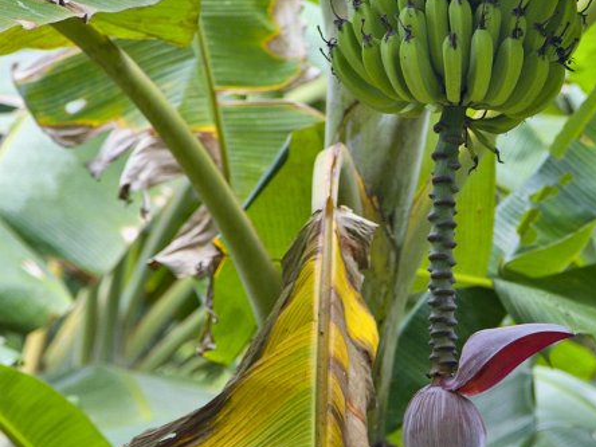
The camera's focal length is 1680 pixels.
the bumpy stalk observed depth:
1.9 m.
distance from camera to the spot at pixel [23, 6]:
1.9 m.
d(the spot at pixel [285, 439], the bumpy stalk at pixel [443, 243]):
0.3 m.
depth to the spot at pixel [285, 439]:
1.9 m.
